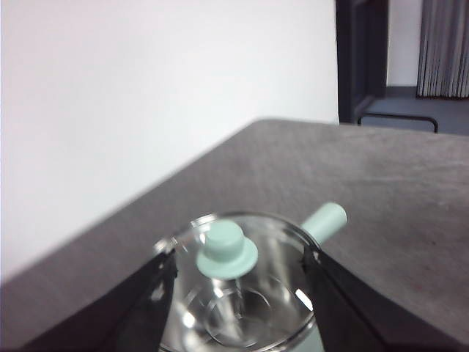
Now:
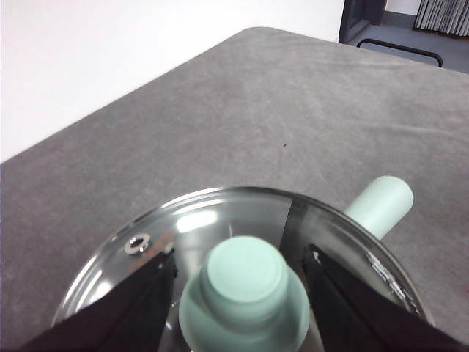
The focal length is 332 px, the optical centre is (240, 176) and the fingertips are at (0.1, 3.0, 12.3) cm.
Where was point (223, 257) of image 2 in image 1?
[213, 228]
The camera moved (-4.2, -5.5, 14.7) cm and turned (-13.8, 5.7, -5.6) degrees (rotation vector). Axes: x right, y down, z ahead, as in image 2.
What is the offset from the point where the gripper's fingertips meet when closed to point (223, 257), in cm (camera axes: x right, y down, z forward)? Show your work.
Match in image 1: (213, 228)
Lens distortion: small
Corrected for the turn = (213, 228) rotated by (13.8, -5.7, 5.6) degrees = (179, 143)
Parallax in y = 143 − 257 = -114 px
Pixels from centre = 143 − 176 = -33 px
Depth = (focal length × move down − pixels from centre × move ahead) / parallax = (332 × (-5.5) − (-33) × 14.7) / (-114) = (-1826 − (-485.1)) / (-114) = -1340.9 / (-114) = 11.8 cm
Right of the camera = (x − centre x) × depth / focal length = (223 − 240) × 11.8 / 332 = -0.6 cm
Down from the camera = (y − centre y) × depth / focal length = (257 − 176) × 11.8 / 332 = 2.9 cm
Offset = (right, down, depth) − fingertips = (-0.6, 2.9, 11.8) − (0.1, 3.0, 12.3) = (-0.7, -0.1, -0.5) cm
Would closing now pinch that exact spot? yes
